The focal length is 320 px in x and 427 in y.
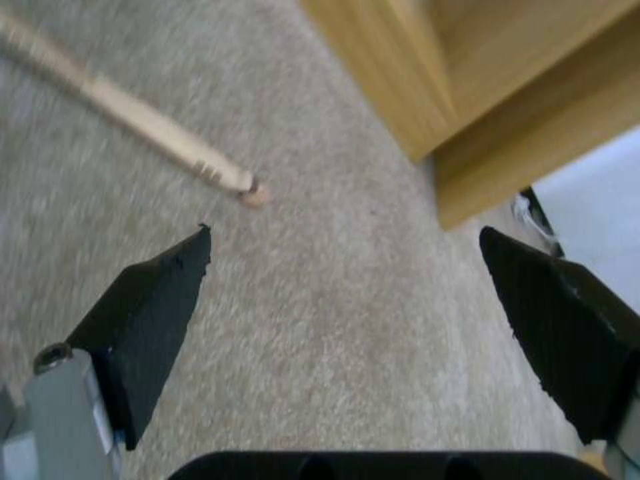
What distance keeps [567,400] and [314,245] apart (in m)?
0.247

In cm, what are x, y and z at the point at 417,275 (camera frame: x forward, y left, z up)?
(46.0, -13.6, -3.9)

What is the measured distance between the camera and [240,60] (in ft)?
1.031

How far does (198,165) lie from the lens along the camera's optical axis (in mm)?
234

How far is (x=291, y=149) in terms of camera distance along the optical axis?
33.2cm

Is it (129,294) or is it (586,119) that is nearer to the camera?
(129,294)

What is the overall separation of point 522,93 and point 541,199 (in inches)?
42.18

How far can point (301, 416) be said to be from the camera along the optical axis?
0.254m

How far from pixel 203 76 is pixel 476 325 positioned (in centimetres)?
52.4

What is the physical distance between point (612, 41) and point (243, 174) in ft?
1.777

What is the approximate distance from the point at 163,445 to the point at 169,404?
1.6 centimetres

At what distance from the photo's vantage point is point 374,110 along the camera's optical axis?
509 millimetres

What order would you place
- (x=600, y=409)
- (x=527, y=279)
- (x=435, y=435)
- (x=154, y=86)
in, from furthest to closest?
1. (x=435, y=435)
2. (x=154, y=86)
3. (x=527, y=279)
4. (x=600, y=409)

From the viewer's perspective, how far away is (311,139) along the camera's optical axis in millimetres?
363

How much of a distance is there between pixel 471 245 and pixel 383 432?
1.503 ft

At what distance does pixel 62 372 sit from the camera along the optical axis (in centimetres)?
6.1

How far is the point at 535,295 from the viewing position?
3.61 inches

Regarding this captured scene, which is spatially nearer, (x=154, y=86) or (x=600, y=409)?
(x=600, y=409)

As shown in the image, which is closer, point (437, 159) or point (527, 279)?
point (527, 279)

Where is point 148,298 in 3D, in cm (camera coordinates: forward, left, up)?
(7.9, 4.2, -1.1)

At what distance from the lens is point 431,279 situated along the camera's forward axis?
0.488 m

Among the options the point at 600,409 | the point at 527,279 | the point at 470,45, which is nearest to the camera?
the point at 600,409

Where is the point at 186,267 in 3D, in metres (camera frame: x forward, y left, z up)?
(0.098, 0.040, -0.006)
